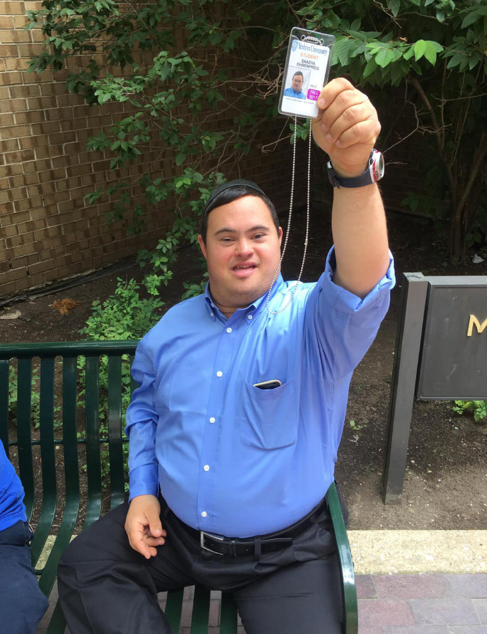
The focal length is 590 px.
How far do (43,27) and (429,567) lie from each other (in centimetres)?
438

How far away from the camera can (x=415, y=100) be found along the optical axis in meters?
5.95

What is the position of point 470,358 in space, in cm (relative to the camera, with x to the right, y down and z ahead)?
(108, 20, 280)

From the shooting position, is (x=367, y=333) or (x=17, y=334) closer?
(x=367, y=333)

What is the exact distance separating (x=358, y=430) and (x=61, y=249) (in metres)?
3.52

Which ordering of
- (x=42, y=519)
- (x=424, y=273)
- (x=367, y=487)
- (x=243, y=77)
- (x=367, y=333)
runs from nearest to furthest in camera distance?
(x=367, y=333)
(x=42, y=519)
(x=367, y=487)
(x=243, y=77)
(x=424, y=273)

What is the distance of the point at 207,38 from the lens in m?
4.01

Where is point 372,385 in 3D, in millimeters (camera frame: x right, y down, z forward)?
(923, 492, 4207)

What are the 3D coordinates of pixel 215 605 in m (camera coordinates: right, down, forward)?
(-0.12, 1.18, 2.40)

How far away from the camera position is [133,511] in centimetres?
202

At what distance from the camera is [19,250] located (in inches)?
213

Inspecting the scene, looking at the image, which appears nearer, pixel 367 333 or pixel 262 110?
pixel 367 333

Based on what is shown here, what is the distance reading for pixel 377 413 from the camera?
3.89 m

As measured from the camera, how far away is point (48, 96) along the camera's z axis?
520cm

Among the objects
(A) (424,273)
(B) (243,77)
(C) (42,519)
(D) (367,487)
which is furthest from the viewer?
(A) (424,273)

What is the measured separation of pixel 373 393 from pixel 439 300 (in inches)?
61.1

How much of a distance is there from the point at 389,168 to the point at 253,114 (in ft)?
9.70

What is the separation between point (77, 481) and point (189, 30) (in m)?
3.03

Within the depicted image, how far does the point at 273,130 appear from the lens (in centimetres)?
723

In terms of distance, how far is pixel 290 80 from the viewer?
1.38 m

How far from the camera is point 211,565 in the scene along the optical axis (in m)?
1.88

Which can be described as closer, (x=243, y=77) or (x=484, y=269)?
(x=243, y=77)

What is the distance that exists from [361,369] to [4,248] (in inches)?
131
